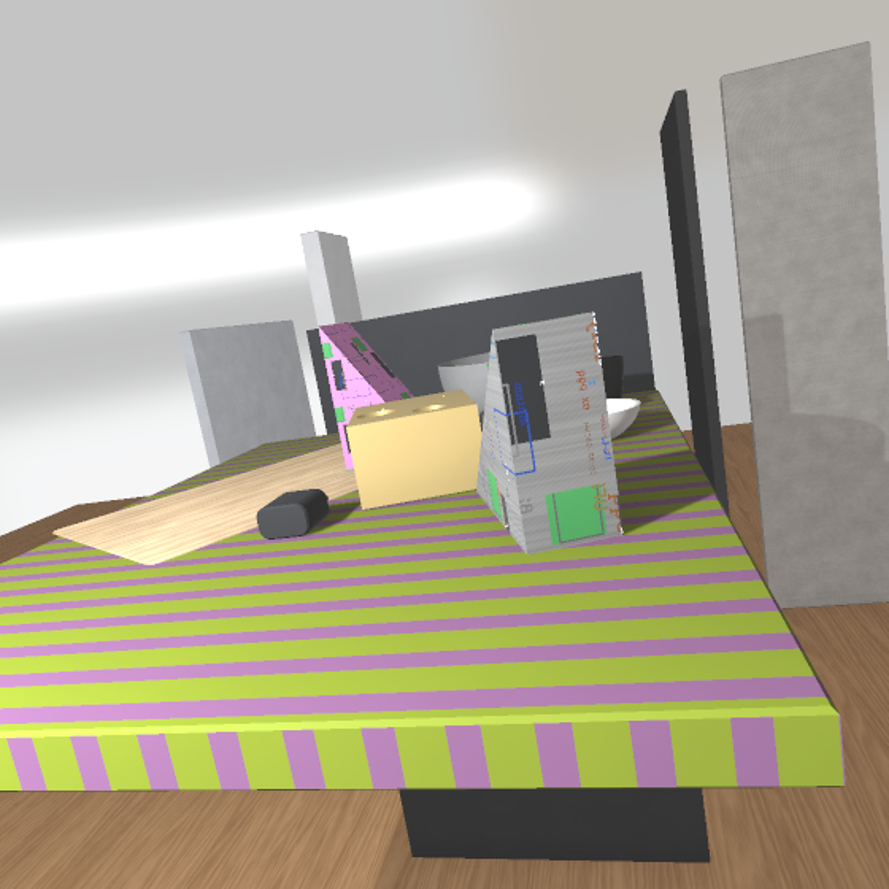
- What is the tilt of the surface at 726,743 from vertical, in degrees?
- 0°
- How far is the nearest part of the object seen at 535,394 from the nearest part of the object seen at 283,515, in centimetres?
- 11.6 cm
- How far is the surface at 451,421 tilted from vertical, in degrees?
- 0°
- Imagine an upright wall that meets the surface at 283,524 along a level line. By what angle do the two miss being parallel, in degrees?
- 0°
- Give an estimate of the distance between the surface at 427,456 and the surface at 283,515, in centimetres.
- 11.9 cm
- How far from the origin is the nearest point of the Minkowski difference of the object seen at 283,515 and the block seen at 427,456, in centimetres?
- 2.5 cm
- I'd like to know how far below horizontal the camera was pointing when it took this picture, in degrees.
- 10°
